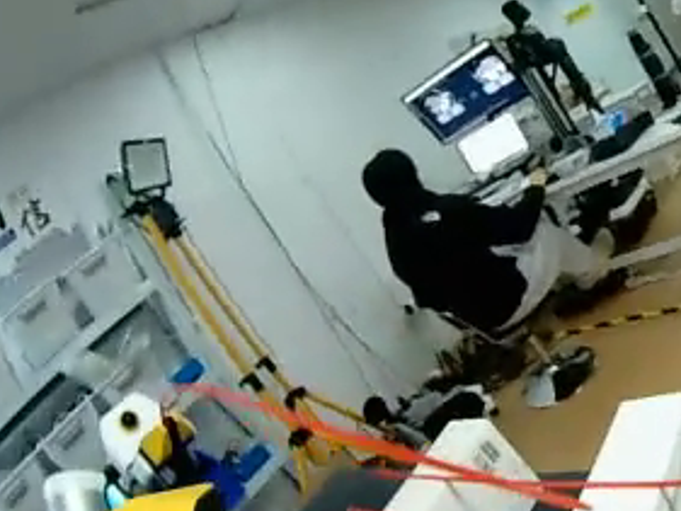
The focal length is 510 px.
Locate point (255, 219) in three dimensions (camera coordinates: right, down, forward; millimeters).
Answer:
(-480, -199, 2825)

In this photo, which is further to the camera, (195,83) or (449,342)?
(449,342)

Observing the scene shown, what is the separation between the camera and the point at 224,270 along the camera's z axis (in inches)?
103.88

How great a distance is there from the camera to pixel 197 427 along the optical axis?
2.298 metres

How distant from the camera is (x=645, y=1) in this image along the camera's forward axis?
14.269 feet

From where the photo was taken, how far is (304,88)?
328.3cm

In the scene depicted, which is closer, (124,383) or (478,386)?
(124,383)

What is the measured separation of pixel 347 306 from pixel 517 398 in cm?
113.5

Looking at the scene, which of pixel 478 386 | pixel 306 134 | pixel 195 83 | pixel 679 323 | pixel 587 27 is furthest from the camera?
pixel 587 27

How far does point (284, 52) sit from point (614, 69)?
378.3 cm

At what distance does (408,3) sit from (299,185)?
222.1cm

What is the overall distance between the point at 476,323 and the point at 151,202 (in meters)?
1.375

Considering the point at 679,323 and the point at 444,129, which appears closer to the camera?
the point at 679,323

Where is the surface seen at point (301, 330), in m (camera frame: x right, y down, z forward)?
(-0.218, 0.395, 2.743)

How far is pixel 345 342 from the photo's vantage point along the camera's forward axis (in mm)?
2842

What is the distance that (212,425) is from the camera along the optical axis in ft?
7.618

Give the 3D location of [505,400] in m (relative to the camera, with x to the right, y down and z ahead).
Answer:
(0.745, 0.682, 2.221)

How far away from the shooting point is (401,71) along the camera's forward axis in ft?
12.475

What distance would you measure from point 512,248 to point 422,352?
4.472 feet

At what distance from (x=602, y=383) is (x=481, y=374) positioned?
33.45 inches

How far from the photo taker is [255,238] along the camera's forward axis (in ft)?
9.132

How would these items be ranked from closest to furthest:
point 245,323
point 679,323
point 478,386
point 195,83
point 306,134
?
point 679,323 < point 478,386 < point 245,323 < point 195,83 < point 306,134

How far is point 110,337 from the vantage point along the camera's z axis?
6.381 ft
